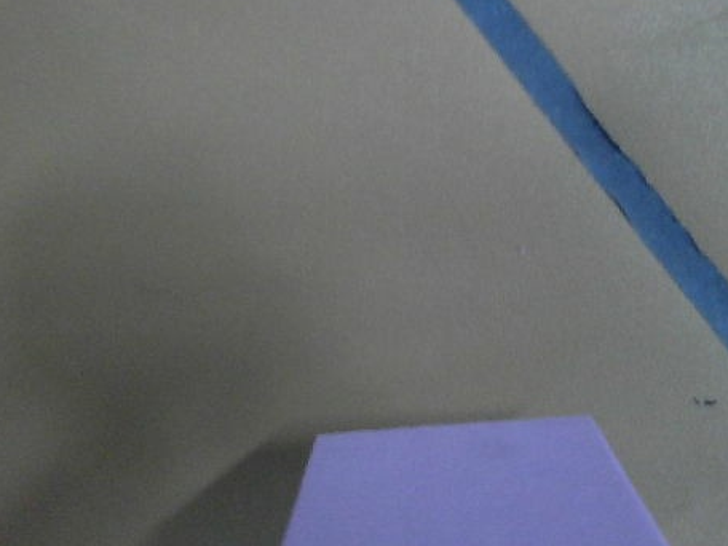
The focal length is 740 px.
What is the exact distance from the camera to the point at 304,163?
0.185 m

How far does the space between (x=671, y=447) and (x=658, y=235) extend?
5.5 cm

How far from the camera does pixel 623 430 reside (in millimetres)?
187

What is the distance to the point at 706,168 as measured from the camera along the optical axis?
0.175 meters

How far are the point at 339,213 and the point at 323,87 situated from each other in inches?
1.24

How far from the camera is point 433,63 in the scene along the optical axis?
179 millimetres

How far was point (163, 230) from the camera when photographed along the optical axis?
0.629 ft

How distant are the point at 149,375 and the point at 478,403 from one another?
0.282ft

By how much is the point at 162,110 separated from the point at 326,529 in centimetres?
11.1

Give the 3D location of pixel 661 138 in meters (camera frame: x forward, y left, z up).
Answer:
(0.176, -0.073, 0.033)

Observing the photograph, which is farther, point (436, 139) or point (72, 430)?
point (72, 430)

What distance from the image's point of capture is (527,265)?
0.602 ft

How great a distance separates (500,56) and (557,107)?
1.9cm

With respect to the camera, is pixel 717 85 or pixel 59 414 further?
pixel 59 414

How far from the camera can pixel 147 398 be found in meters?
0.199

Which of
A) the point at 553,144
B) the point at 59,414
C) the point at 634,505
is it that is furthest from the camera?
the point at 59,414

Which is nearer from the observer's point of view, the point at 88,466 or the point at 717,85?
the point at 717,85

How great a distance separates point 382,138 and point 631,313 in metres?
0.076

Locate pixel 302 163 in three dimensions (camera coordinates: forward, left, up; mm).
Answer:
(186, 15, 28)

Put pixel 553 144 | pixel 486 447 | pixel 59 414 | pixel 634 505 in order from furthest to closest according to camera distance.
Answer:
pixel 59 414
pixel 553 144
pixel 486 447
pixel 634 505

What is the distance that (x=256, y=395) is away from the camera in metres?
0.196

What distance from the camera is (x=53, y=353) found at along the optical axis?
20.0cm

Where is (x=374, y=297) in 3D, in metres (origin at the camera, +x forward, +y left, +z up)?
(0.189, -0.003, -0.006)
